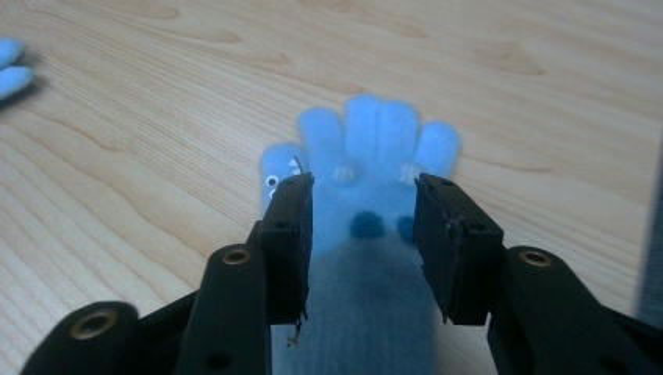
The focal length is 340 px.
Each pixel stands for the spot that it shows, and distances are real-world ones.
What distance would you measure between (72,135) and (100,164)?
0.091ft

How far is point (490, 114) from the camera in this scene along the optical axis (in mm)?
170

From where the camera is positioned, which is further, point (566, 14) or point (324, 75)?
point (566, 14)

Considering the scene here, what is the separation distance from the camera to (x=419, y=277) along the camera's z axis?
12.0cm

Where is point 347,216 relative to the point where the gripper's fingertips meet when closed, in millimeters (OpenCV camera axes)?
(-2, 3, 21)

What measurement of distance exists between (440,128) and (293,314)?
0.116 meters

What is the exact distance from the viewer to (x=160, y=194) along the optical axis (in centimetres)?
15.2

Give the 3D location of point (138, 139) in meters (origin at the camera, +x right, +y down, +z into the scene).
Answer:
(-0.095, -0.024, 0.167)

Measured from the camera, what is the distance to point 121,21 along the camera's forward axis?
21.3 cm

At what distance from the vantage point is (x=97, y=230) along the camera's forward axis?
0.145m

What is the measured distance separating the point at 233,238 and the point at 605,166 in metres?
0.171

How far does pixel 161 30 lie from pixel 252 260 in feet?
0.650

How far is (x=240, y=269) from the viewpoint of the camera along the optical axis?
67 millimetres

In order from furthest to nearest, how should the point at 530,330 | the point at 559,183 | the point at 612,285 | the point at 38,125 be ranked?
the point at 38,125 → the point at 559,183 → the point at 612,285 → the point at 530,330

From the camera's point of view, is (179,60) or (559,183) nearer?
(559,183)

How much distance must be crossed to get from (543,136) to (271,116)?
0.134 meters

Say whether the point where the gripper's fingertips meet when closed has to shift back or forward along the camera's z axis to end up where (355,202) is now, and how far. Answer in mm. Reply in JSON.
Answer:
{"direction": "forward", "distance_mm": 24}

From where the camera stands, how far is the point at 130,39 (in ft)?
0.669

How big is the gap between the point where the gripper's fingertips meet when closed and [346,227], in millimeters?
20

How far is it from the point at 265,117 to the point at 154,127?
56 mm

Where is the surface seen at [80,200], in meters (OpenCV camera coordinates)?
(-0.113, 0.006, 0.152)

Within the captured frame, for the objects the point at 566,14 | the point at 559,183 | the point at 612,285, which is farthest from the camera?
the point at 566,14

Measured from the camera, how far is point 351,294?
0.116 meters

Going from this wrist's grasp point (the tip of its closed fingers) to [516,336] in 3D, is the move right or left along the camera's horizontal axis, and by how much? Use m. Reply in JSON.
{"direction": "right", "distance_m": 0.024}

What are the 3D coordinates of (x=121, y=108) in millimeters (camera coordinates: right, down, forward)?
(-110, -42, 178)

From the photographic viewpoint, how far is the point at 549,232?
0.461ft

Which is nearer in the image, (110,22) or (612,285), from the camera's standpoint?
(612,285)
